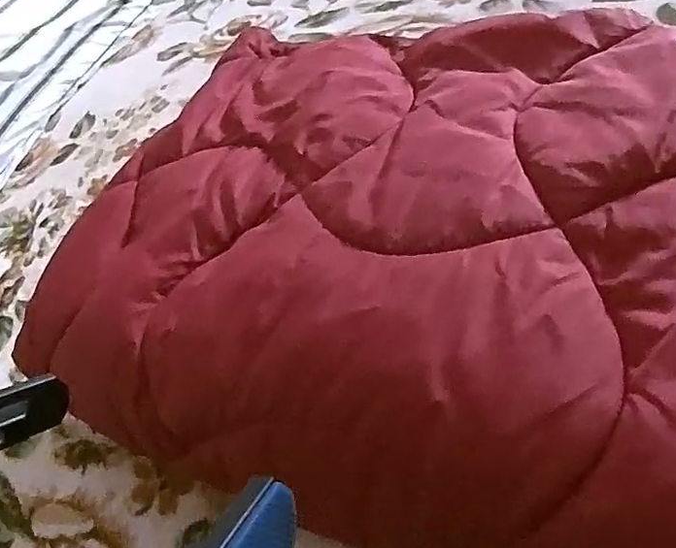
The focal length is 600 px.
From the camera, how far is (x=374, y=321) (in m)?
0.212

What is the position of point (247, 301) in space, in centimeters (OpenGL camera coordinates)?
(-3.8, -1.1, -24.5)

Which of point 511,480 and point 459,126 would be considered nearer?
point 511,480

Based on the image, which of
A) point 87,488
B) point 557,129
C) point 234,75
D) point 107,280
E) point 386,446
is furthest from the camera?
point 234,75

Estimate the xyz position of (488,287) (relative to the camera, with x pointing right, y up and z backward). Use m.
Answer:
(0.052, -0.005, -0.204)

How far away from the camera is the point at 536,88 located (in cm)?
27.9

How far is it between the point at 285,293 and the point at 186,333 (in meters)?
0.051

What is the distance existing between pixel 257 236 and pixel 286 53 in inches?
8.64

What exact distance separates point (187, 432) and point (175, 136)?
0.675 feet

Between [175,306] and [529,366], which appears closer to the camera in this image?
[529,366]

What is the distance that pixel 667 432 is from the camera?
0.157m

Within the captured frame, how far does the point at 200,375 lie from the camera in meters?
0.242

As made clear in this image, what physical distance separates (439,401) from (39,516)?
0.318m

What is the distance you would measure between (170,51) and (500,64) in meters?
0.617

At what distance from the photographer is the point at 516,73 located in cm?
29.3

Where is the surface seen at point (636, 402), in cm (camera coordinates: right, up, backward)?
(9.1, -4.0, -16.5)

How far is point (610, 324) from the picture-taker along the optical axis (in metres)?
0.185

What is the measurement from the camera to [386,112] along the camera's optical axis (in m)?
0.310

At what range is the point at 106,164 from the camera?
0.637 meters

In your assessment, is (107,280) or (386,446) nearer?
(386,446)

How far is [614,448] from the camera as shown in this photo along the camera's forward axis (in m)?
0.162

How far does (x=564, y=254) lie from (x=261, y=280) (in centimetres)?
12.2

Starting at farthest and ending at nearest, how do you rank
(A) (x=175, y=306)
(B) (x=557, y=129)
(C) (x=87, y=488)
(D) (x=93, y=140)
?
(D) (x=93, y=140) → (C) (x=87, y=488) → (A) (x=175, y=306) → (B) (x=557, y=129)
